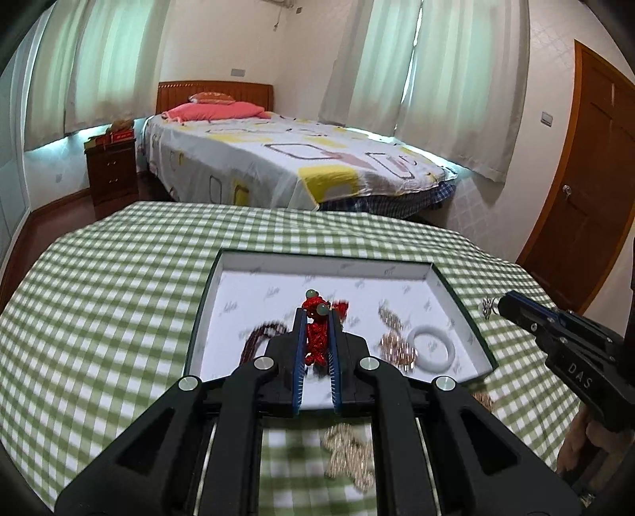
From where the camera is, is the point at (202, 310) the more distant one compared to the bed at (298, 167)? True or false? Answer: False
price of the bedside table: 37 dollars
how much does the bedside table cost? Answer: it costs 37 dollars.
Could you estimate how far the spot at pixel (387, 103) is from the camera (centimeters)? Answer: 156.7 centimeters
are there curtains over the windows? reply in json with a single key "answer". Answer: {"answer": "yes"}
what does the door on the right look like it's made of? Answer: it looks like it's made of brown wood.
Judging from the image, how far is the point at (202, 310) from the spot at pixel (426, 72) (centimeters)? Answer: 196.7 centimeters
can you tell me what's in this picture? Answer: a black gripper holds something red and shiny over a white tray of small accessories on a checkered cloth, with a bedroom in the background.
